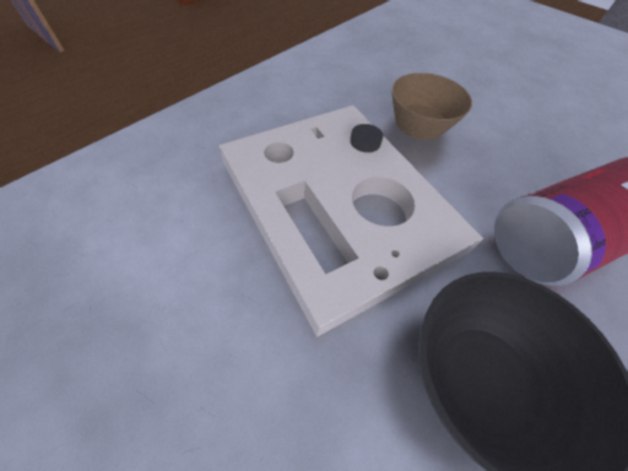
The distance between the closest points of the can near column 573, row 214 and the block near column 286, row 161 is 2 cm.
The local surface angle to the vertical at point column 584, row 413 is 32 degrees.
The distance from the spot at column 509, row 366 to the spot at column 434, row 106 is 27 cm.
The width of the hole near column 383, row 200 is 5 cm.
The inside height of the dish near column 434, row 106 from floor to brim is 3 cm.
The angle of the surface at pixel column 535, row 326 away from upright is 34 degrees.
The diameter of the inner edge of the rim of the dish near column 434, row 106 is 8 cm.
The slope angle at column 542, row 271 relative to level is 90 degrees.
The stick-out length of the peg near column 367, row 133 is 1 cm.
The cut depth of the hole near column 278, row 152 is 2 cm.
